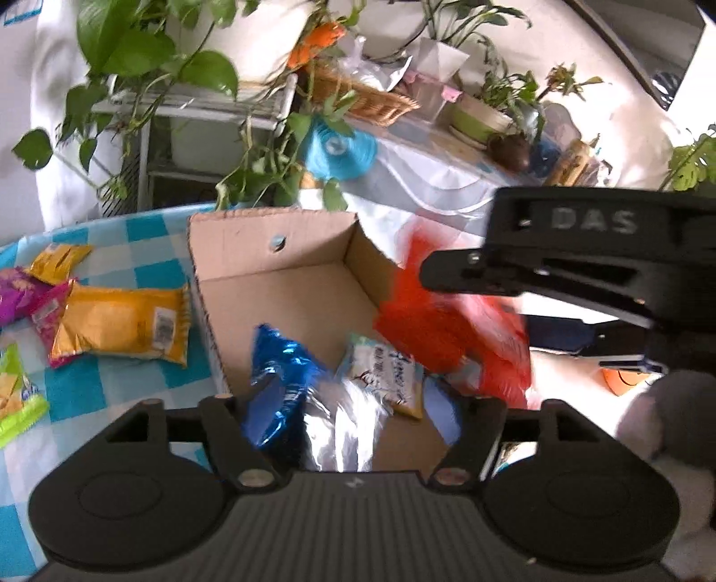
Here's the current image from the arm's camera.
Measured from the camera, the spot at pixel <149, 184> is 21.6 inches away.
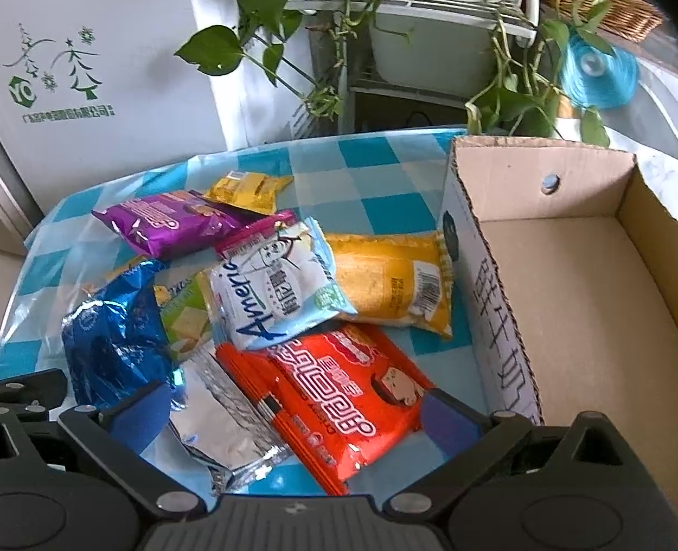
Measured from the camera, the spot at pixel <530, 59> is 13.0 inches away.
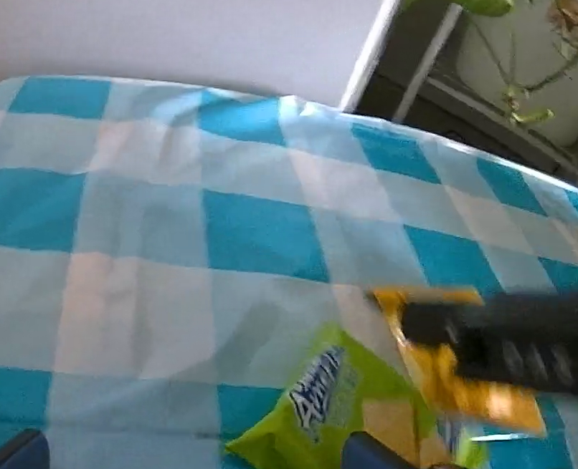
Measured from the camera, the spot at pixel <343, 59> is 13.7 inches away.
